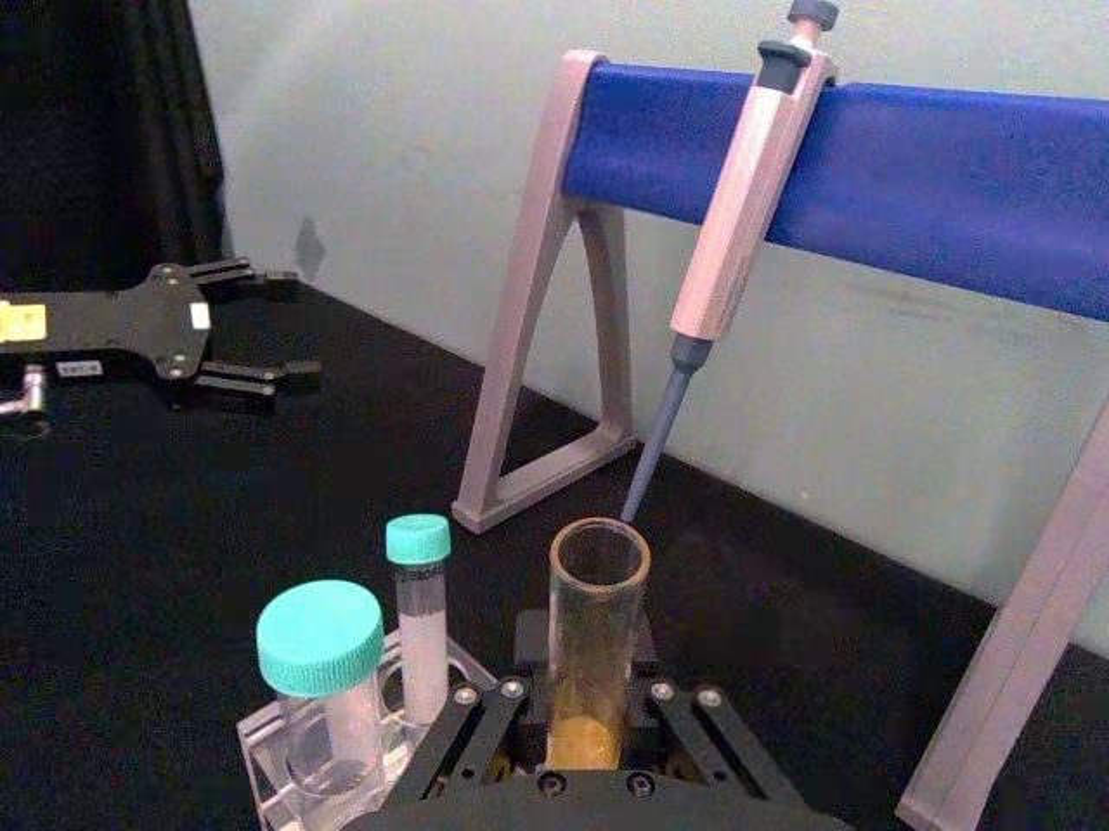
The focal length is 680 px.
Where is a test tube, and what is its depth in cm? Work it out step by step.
Position in the image: (418, 537)
Endpoints: (418, 515), (418, 731)
Apparent size = 731 − 515 = 216 px
Real size ≈ 7.5 cm
Depth = focal length × real size ÷ apparent size = 680 × 7.5 ÷ 216 = 23.6 cm
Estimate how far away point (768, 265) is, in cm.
42.7
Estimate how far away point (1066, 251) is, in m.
0.227
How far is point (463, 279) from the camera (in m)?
0.634
